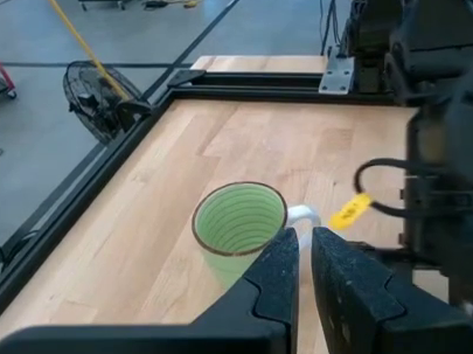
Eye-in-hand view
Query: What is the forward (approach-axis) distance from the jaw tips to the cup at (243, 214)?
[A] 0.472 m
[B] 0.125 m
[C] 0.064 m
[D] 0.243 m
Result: D
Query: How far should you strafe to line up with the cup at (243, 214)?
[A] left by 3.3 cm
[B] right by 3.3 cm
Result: A
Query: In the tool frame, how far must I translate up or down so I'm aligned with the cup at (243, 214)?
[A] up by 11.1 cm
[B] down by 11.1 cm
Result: B
